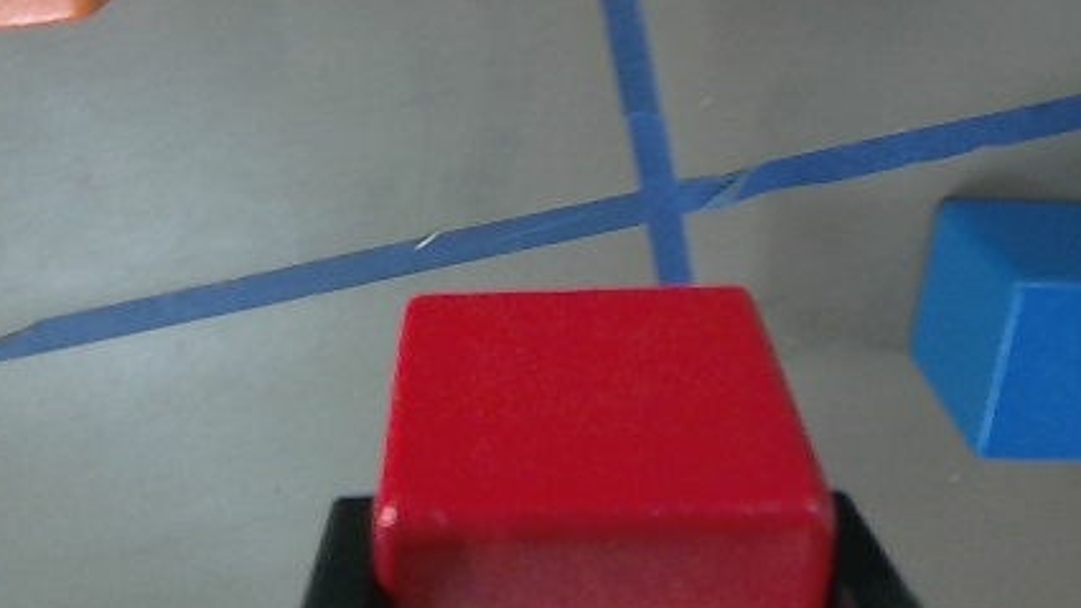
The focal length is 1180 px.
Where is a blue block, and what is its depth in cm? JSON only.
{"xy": [1059, 324], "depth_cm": 27.6}
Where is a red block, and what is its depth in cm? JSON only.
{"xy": [606, 525], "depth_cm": 12.2}
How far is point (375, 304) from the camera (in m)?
0.326
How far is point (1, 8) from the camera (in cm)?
24.5
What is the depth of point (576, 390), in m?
0.141
